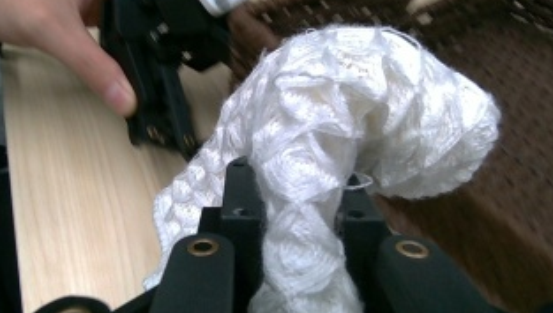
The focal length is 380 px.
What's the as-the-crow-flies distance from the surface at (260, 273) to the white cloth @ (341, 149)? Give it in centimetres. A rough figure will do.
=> 3 centimetres
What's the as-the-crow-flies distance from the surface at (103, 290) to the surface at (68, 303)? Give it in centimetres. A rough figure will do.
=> 16 centimetres
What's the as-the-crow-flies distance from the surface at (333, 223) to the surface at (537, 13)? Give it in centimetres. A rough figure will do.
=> 44 centimetres
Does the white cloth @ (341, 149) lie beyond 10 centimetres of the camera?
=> No
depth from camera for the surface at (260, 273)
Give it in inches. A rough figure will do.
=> 3 inches
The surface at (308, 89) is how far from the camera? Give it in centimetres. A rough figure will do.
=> 9 centimetres
